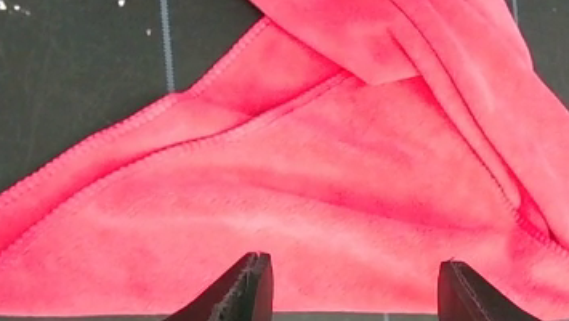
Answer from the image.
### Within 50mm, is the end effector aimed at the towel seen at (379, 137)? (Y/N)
N

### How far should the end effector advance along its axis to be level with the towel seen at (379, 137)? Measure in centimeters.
16.3cm along the approach axis.

